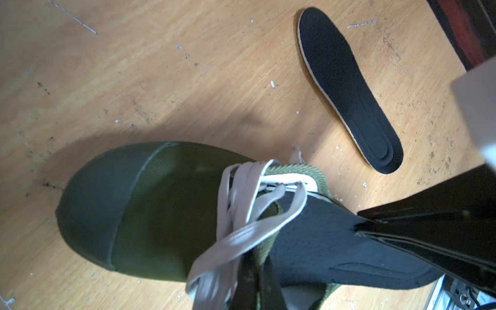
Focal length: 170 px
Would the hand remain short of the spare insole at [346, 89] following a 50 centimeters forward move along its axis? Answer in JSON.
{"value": false}
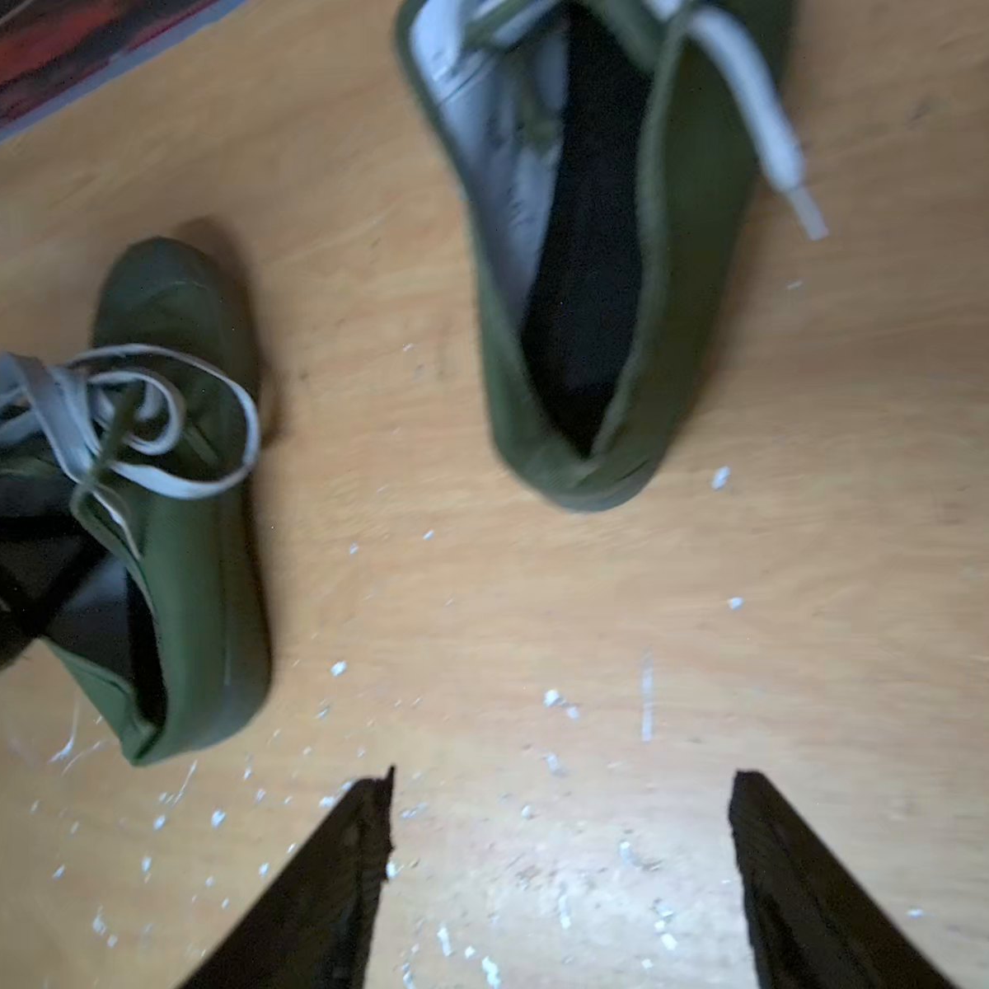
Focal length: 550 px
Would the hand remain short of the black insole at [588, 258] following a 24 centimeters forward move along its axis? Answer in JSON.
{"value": false}
